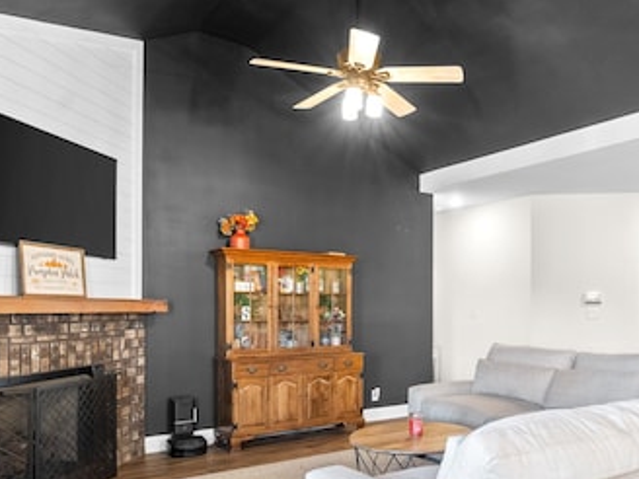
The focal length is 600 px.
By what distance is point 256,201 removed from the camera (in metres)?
5.97

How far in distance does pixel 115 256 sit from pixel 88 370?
1.04 m

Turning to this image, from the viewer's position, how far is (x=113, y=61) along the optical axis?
17.7 feet

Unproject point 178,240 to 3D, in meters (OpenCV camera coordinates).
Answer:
(-1.18, 0.03, 5.59)

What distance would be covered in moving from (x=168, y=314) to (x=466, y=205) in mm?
4100

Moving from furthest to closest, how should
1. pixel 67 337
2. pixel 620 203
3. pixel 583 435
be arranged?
pixel 620 203 > pixel 67 337 > pixel 583 435

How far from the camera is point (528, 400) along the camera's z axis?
4.46m

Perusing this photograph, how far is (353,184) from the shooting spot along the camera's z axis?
6512 millimetres

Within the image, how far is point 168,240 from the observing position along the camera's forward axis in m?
5.55

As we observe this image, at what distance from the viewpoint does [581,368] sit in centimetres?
434

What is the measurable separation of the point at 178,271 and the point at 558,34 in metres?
3.65

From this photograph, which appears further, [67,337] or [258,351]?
[258,351]

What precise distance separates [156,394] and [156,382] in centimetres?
10

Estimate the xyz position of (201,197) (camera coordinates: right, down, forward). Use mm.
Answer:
(-1000, -348, 5729)

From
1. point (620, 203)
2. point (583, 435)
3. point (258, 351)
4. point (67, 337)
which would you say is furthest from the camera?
point (620, 203)

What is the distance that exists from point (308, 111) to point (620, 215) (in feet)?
12.1

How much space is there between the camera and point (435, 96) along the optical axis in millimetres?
5593

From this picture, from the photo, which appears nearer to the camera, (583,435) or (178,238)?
(583,435)

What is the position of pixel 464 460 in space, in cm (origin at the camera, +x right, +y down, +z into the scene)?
(40, 62, 157)

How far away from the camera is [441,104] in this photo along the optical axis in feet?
18.5

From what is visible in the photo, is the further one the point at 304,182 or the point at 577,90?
the point at 304,182

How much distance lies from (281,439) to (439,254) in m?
4.02

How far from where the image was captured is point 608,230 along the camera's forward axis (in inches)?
260
